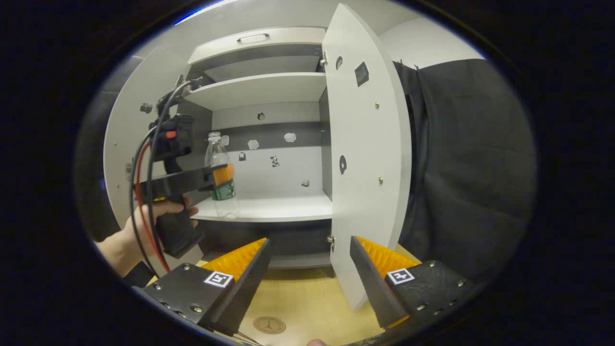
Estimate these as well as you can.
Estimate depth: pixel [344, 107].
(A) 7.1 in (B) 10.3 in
(B) 10.3 in
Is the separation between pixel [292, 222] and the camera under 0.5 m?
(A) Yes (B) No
(B) No
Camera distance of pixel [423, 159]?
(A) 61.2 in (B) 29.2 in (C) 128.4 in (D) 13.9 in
(B) 29.2 in
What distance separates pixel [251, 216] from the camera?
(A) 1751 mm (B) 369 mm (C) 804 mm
(B) 369 mm
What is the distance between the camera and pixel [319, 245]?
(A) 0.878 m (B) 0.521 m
(B) 0.521 m
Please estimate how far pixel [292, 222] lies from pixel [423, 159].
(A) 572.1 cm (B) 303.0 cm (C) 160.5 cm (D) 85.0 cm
(D) 85.0 cm
